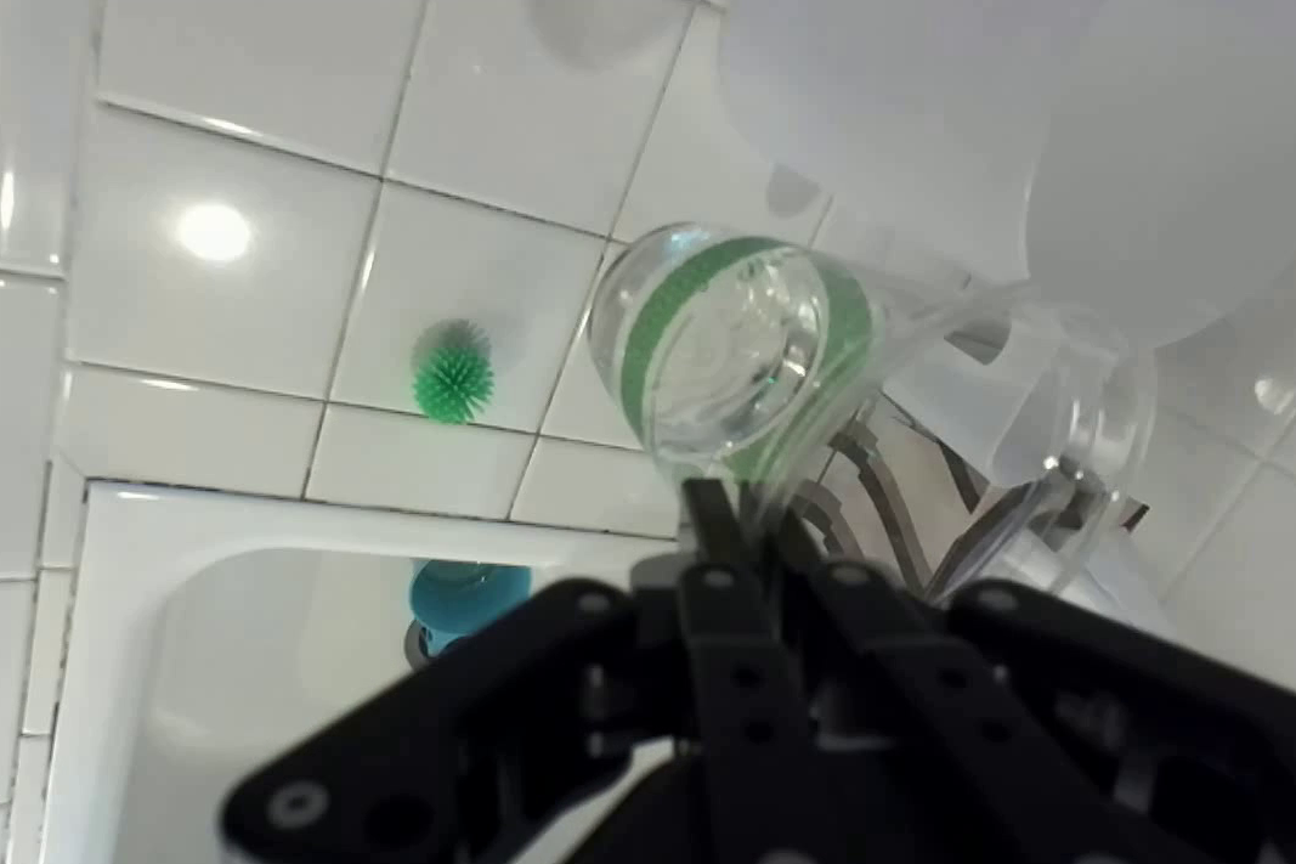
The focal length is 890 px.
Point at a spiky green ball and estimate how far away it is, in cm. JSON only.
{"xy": [453, 384], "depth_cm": 41.3}
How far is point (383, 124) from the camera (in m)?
0.372
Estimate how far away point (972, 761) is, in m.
0.084
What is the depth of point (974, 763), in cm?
8.4
